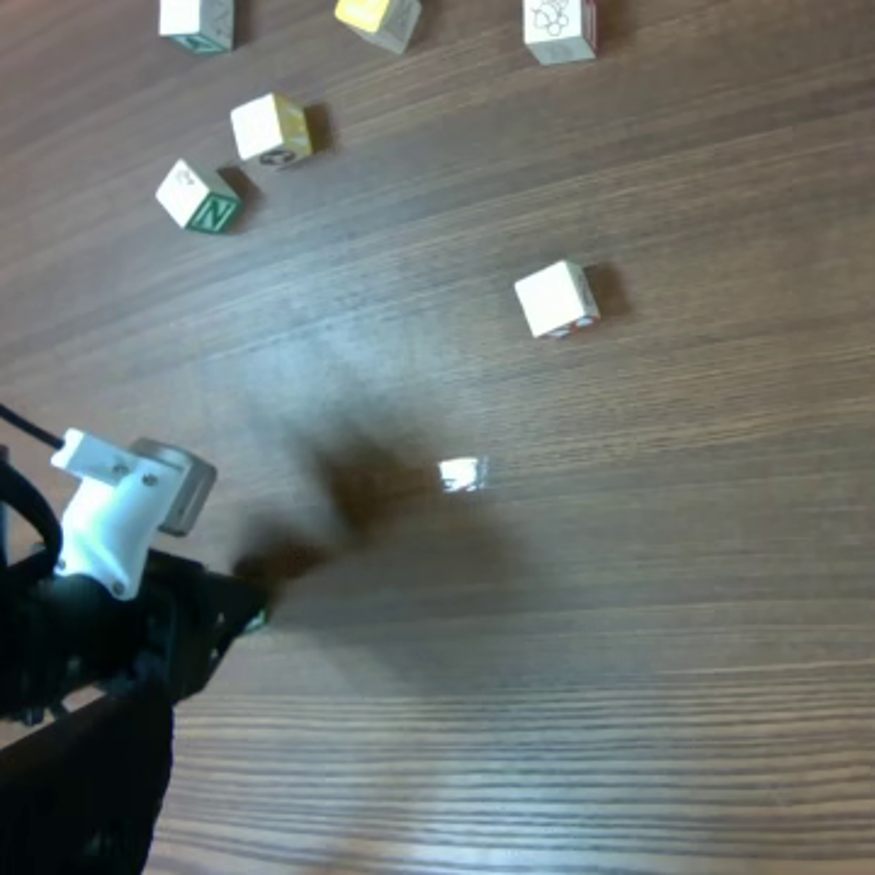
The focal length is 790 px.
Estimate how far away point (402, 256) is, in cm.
46.2
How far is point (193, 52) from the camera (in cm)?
49.9
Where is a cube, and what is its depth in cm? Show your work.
Location: (555, 292)
Opposite edges: (526, 312), (588, 289)
Span in pixels = √((588 - 526)² + (312 - 289)²) = 66 px
Physical span ≈ 3.4 cm
Depth = focal length · physical span / span in pixels = 790 · 3.4 / 66 = 40.7 cm
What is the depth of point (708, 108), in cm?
40.2
